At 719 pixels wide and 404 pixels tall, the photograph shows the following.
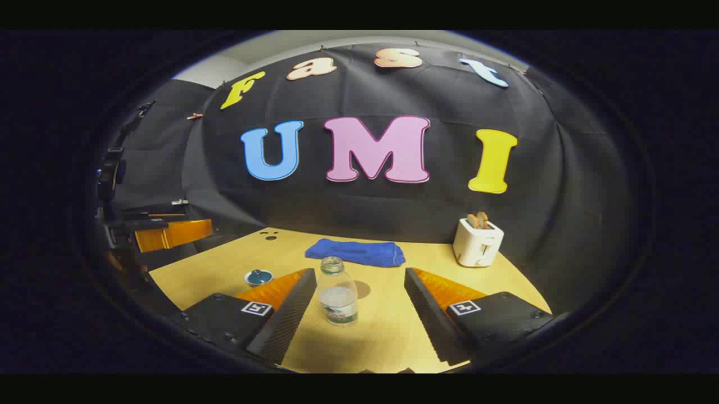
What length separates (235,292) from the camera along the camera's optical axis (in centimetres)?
35.0

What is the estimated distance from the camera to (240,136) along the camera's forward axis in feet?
2.149

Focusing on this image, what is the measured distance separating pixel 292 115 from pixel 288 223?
55.5 cm

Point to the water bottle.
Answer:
[337, 292]

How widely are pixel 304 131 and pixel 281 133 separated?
0.107 metres

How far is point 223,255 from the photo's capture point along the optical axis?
0.531 meters

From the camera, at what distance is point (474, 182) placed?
0.580 meters

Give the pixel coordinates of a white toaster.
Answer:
(477, 242)

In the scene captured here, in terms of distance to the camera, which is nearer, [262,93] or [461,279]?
[461,279]

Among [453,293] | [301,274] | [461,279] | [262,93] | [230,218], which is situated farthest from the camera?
[230,218]

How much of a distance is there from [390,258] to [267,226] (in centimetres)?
67.0

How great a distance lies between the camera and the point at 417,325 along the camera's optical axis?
0.953 ft

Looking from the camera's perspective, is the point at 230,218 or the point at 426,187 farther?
the point at 230,218

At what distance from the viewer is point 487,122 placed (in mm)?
489

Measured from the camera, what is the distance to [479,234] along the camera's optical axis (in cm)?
45.9

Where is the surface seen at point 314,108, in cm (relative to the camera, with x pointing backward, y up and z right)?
(-58.1, 43.5, -17.9)

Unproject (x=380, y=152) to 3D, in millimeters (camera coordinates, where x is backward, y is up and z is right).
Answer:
(-612, 220, 69)

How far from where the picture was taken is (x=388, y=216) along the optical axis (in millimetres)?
697

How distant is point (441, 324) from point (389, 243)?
24.80 inches
